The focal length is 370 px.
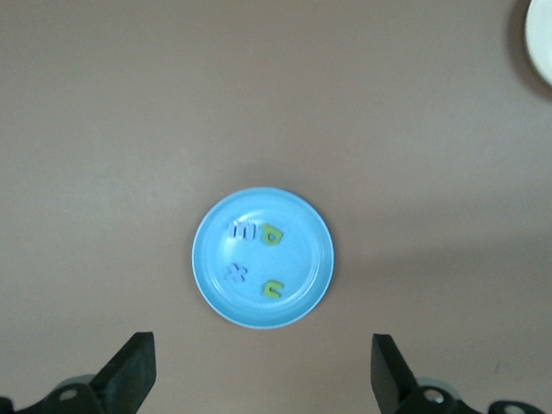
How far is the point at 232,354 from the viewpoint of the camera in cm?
54.7

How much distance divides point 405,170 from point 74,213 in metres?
0.49

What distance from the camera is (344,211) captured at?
542mm

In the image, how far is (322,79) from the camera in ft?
1.77

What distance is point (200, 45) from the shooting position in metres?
0.54

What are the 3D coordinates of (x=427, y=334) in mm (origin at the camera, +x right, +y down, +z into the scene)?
(229, 194, 545)

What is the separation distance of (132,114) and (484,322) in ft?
2.00

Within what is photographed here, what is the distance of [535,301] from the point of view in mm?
544

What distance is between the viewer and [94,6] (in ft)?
1.76

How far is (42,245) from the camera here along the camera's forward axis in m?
0.55

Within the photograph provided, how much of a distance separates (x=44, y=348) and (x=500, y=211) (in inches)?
28.04

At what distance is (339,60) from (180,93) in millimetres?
237

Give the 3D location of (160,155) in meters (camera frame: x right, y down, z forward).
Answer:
(-0.168, -0.075, 0.541)

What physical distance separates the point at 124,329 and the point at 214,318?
0.13 meters

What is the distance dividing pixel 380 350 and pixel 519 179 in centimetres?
53.1

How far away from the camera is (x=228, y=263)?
0.54 meters

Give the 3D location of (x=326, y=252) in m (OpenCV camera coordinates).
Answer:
(0.072, 0.064, 0.522)

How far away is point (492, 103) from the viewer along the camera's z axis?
0.54 meters
